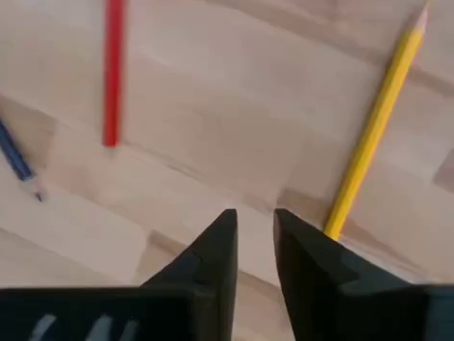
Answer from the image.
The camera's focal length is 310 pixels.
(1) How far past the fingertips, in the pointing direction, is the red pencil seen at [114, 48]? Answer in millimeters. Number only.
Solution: 69
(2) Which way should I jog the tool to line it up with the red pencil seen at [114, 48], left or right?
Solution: left
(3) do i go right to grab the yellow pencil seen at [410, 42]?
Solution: Yes.
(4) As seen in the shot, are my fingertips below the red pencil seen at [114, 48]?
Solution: Yes.
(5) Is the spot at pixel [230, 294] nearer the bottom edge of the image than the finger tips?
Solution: Yes.
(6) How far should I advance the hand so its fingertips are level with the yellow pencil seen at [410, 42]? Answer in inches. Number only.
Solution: 1.9
